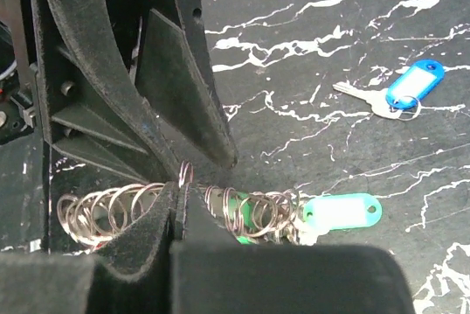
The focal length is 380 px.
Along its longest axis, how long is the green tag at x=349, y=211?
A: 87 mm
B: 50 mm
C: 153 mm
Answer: B
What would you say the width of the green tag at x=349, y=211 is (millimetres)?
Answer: 22 mm
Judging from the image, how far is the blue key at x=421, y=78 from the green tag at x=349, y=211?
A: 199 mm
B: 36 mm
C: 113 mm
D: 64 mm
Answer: C
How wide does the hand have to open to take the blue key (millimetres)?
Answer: 22 mm
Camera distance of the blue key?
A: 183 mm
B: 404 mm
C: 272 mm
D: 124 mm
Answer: C
